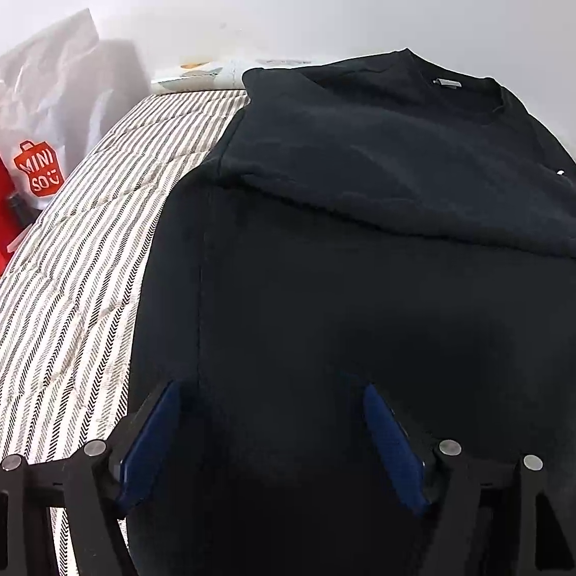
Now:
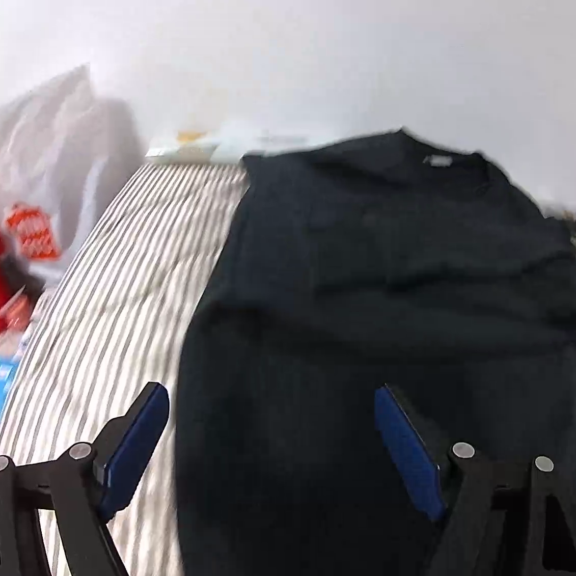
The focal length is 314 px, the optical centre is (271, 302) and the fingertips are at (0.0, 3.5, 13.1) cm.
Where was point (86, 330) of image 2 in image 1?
[78, 221]
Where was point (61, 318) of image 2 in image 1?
[53, 218]
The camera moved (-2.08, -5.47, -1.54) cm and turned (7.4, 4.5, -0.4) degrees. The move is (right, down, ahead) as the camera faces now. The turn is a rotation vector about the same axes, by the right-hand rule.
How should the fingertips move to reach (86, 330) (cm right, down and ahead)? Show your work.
Same point in image 1: (78, 221)
Lens distortion: too large to triangulate
Depth by eye ≈ 19.7 cm
Right of the camera ≈ -13.3 cm
Down from the camera ≈ 2.0 cm
Offset = (right, down, depth) - fingertips = (-13.3, 2.0, 19.7) - (0.0, 3.5, 13.1) = (-13.3, -1.5, 6.6) cm
Is that point where the fingertips would close? no
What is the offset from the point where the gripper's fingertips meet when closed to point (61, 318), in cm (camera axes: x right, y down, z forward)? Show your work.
Same point in image 1: (53, 218)
Lens distortion: too large to triangulate
Depth by eye ≈ 20.1 cm
Right of the camera ≈ -16.1 cm
Down from the camera ≈ 1.2 cm
Offset = (right, down, depth) - fingertips = (-16.1, 1.2, 20.1) - (0.0, 3.5, 13.1) = (-16.1, -2.3, 7.0) cm
Is that point where the fingertips would close? no
